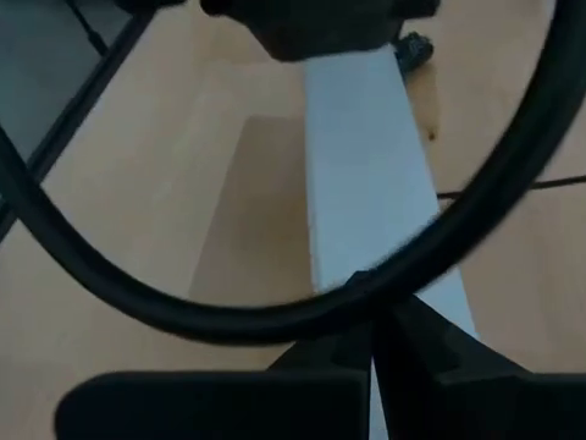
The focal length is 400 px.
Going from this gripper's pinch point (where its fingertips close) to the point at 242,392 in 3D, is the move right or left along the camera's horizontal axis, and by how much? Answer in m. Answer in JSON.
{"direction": "left", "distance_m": 0.026}

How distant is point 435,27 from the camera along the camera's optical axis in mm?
315

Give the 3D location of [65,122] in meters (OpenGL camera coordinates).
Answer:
(-0.159, 0.069, -0.296)

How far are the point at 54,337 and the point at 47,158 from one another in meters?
0.132

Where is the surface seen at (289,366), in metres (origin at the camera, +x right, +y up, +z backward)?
(0.000, -0.022, -0.060)

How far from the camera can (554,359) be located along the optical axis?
0.535 feet

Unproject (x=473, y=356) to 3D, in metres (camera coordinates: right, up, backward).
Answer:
(0.028, -0.021, -0.059)

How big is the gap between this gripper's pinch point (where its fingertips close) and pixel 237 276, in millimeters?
112

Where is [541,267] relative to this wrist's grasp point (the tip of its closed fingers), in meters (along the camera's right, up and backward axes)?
(0.104, -0.005, -0.081)

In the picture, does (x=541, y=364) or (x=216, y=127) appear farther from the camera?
(x=216, y=127)

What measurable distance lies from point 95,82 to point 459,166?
0.277 m

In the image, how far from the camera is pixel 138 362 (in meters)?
0.188

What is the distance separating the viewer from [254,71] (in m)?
0.308

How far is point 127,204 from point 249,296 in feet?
0.327

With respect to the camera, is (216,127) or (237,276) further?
(216,127)

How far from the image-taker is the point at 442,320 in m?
0.073

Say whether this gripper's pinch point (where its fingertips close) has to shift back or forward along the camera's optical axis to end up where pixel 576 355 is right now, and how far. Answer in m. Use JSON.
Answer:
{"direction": "forward", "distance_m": 0.056}

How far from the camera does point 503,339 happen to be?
171 millimetres

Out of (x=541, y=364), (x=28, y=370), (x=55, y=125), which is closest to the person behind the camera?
(x=541, y=364)

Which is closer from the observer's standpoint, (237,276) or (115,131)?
(237,276)

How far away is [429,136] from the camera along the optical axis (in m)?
0.247

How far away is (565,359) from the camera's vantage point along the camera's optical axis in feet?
0.533

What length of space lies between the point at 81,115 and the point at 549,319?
1.055 ft

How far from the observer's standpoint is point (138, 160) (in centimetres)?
26.5

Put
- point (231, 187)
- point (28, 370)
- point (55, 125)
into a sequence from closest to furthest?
point (28, 370)
point (231, 187)
point (55, 125)

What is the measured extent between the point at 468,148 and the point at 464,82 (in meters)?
0.066

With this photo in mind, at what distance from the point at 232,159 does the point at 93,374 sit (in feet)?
0.452
